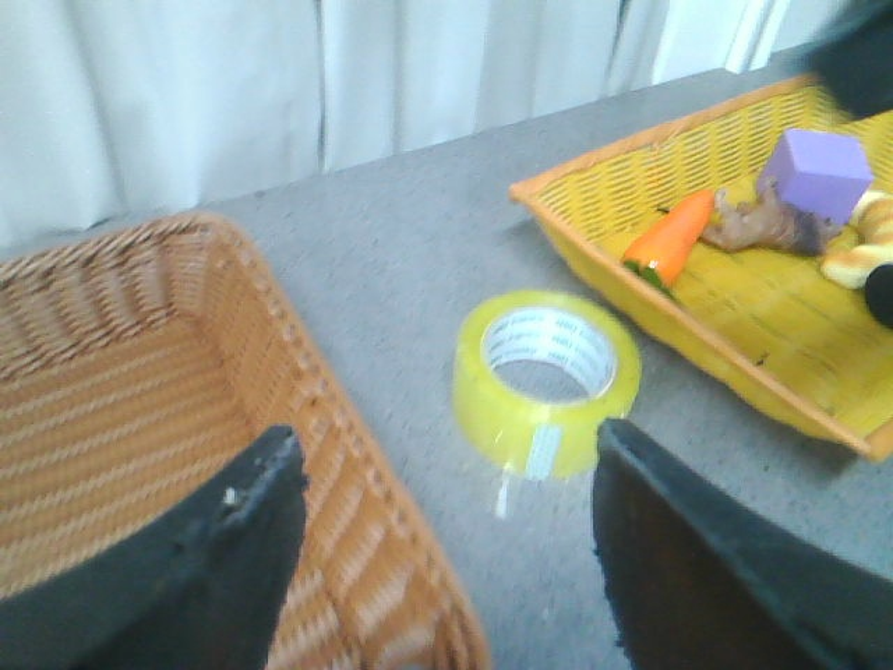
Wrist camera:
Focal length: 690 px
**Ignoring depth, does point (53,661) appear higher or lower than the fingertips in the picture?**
lower

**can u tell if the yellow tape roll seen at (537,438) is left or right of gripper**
right

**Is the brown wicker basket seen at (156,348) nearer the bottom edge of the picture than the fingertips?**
no

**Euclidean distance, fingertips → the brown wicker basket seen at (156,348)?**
14.2 inches

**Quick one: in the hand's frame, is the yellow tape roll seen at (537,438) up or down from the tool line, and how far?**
5.2 inches down

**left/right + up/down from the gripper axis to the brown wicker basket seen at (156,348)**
6.9 inches left, then 4.0 inches down

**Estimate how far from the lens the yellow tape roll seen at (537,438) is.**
15.1 inches

